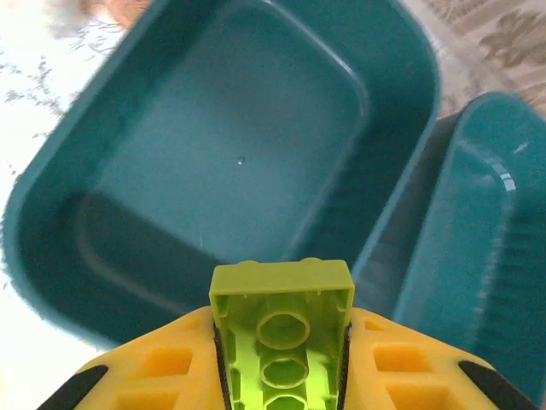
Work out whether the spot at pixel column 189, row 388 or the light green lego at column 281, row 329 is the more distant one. light green lego at column 281, row 329
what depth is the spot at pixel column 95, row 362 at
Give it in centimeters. 6.5
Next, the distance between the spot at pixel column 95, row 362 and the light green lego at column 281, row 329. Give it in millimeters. 39
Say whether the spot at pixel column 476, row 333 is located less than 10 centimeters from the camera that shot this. no
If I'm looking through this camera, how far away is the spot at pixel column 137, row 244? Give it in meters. 0.206
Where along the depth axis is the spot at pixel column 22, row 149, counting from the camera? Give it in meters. 0.188
